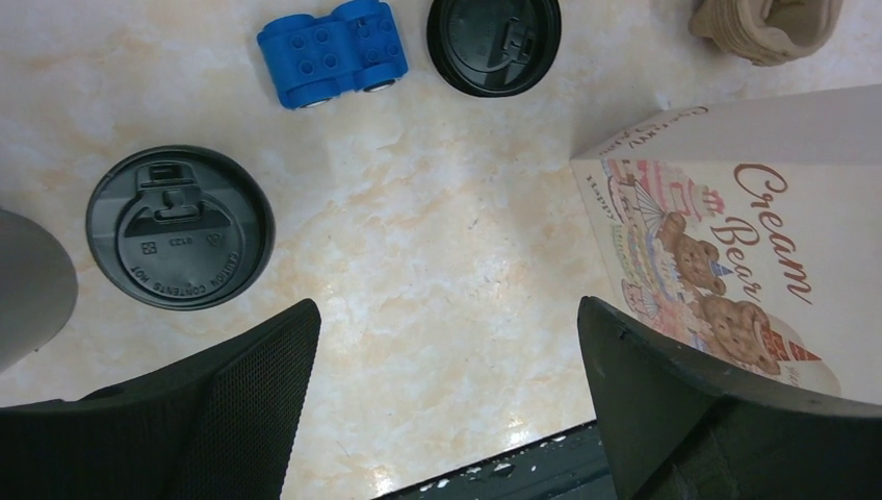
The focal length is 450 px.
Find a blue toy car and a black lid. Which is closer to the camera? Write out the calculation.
Blue toy car: pixel (335, 54), depth ~ 29.8 cm
Black lid: pixel (179, 216), depth ~ 23.1 cm
Comparison: 23.1 < 29.8
Closer to the camera: black lid
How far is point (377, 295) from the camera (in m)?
0.375
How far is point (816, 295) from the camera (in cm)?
23.3
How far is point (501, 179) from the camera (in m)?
0.389
